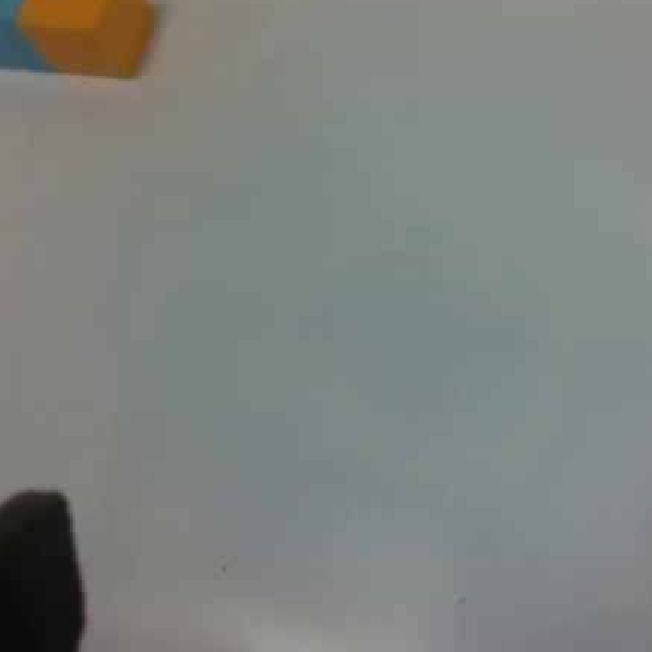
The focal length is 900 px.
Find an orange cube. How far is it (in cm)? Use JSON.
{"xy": [87, 15], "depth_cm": 41.2}
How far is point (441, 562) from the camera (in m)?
0.328
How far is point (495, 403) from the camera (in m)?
0.349
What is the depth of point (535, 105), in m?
0.401
